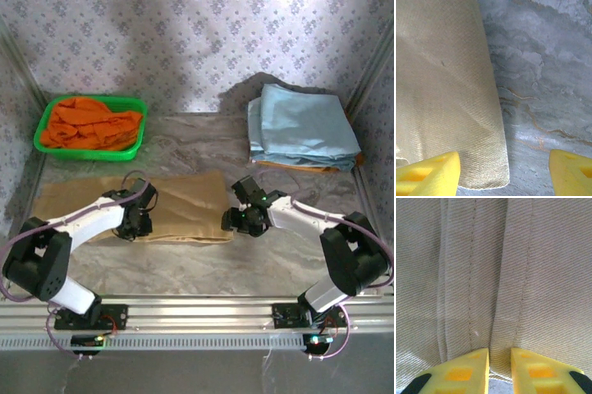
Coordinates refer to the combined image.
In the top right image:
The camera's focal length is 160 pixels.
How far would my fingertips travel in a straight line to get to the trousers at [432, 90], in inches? around 2.7 inches
